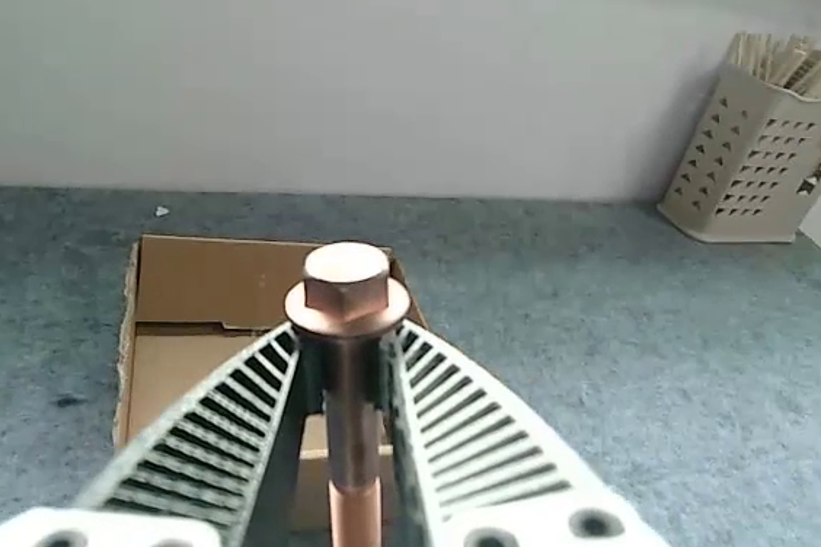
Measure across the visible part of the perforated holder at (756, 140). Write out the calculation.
Actual span: about 15.2 cm
Edge pixels: (722, 240), (792, 93)
Span in the image = sqrt((792 - 722)^2 + (240 - 93)^2) = 163 px
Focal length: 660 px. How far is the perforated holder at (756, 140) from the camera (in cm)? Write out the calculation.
Distance from the camera = focal length * actual span / span in the image = 660 * 15.2 / 163 = 61.5 cm
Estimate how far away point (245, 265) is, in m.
0.379
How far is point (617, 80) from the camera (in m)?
0.593
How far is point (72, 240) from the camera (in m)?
0.432
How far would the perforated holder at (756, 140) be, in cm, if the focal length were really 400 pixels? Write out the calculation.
Distance from the camera = focal length * actual span / span in the image = 400 * 15.2 / 163 = 37.3 cm
